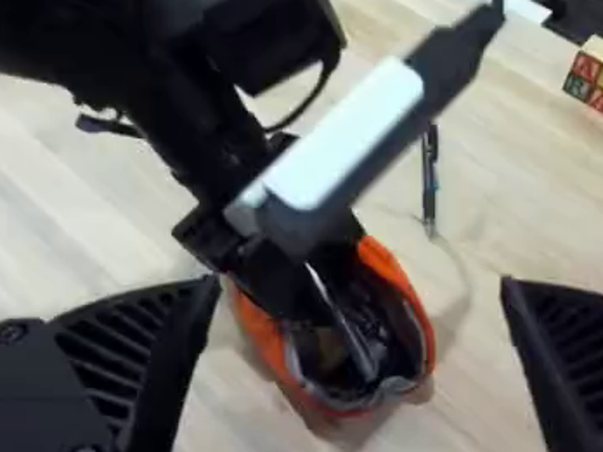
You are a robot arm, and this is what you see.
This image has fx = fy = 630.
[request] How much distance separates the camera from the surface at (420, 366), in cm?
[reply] ~45.8 cm
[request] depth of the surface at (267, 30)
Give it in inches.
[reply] ~11.8 in
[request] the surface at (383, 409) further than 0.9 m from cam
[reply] No
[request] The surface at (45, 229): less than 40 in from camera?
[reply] Yes
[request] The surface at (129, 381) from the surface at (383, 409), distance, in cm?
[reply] ~39.1 cm
